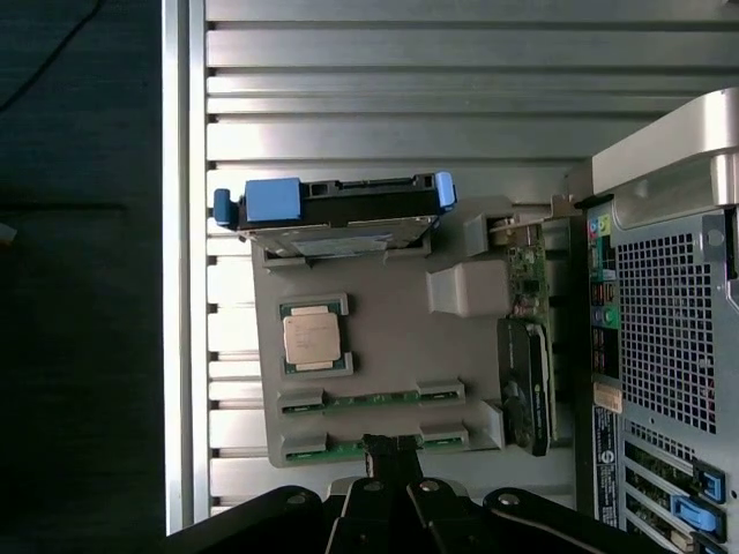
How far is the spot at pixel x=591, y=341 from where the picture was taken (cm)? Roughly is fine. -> Depth: 36 cm.
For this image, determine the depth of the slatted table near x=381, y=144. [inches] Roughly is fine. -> Its depth is about 15 in.
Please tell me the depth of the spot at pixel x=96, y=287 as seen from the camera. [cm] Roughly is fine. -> Looks like 120 cm.
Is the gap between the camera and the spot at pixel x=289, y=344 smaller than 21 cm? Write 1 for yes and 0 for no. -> 0
